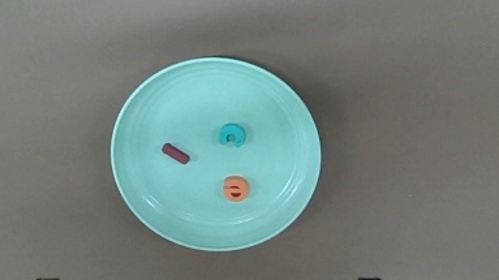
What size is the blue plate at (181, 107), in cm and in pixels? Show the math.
Actual size ≈ 19.8 cm
Edge pixels: (116, 121), (314, 187)
Size in the image = √((314 - 116)² + (187 - 121)²) = 209 px
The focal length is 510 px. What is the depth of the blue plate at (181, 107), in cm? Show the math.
Distance = focal length × actual size / size in the image = 510 × 19.8 / 209 = 48.3 cm
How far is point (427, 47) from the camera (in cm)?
46.9
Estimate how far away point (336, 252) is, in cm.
53.2
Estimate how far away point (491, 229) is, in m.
0.523
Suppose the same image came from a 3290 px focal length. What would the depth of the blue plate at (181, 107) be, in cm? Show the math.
Distance = focal length × actual size / size in the image = 3290 × 19.8 / 209 = 311.7 cm
